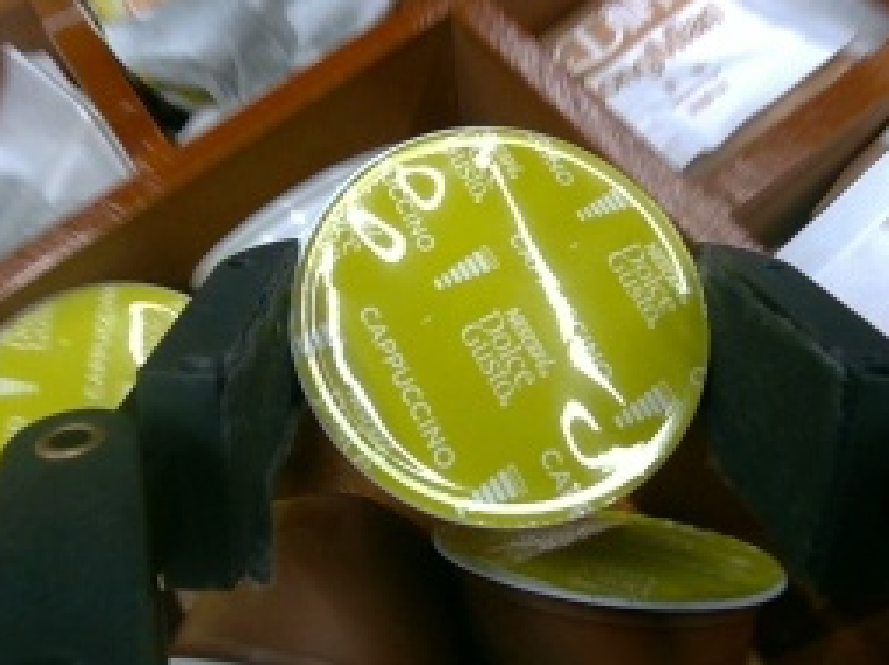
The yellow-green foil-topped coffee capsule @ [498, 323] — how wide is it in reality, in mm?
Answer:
About 46 mm
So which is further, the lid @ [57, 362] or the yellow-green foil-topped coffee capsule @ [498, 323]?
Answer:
The lid
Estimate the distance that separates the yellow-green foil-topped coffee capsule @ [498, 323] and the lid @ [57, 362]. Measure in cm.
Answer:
About 8.6 cm
